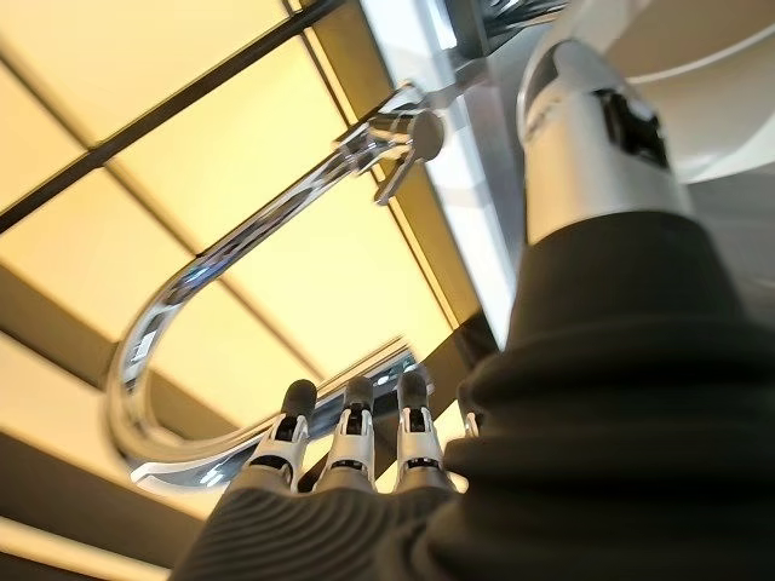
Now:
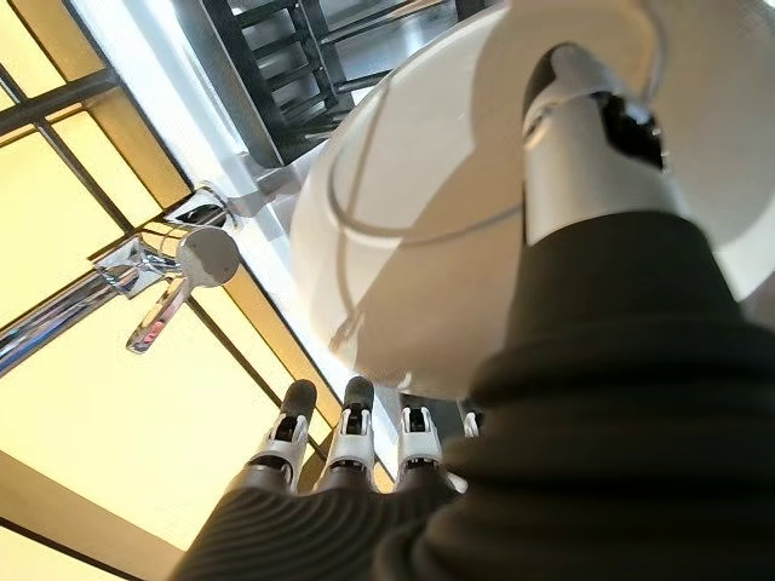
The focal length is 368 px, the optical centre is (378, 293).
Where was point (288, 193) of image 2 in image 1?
[477, 83]
